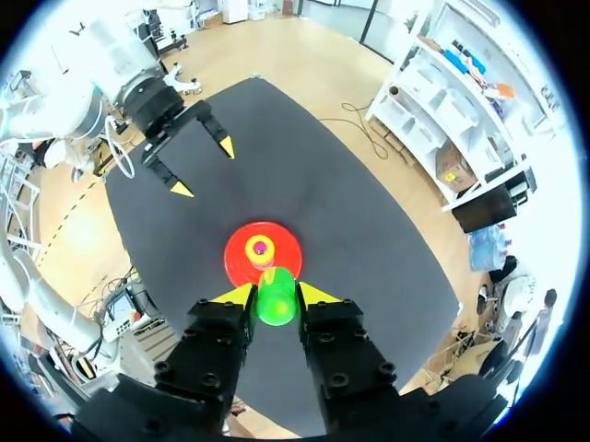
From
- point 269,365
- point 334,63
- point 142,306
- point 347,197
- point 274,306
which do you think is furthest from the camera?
point 334,63

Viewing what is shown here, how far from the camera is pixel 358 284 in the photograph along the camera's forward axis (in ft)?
1.40

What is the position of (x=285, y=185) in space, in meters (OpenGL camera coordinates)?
(0.005, 0.073, -0.476)

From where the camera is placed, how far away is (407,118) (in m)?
1.12

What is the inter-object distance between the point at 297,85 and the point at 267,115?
136.4cm

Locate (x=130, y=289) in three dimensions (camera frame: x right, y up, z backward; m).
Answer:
(-0.787, -0.385, -0.718)

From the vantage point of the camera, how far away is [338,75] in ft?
5.34

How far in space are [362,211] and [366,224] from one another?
3.5cm

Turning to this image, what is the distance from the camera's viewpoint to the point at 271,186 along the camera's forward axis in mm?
472

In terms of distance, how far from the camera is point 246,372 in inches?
13.69

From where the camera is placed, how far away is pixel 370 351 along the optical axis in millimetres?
56

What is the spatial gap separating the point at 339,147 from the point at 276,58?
1.94 m

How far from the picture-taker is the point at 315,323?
74 millimetres

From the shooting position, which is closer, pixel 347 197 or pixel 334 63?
pixel 347 197

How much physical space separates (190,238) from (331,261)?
1.102 ft

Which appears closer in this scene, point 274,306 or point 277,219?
point 274,306

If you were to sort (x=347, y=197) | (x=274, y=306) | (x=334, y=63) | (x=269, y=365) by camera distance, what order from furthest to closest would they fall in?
(x=334, y=63), (x=347, y=197), (x=269, y=365), (x=274, y=306)

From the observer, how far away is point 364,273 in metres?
0.43

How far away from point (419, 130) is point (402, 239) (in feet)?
3.87

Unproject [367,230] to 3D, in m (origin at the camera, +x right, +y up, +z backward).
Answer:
(0.212, -0.040, -0.462)

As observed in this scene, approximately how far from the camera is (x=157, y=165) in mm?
235

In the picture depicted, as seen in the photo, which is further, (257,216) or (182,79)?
(182,79)

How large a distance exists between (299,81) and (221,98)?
138.3cm
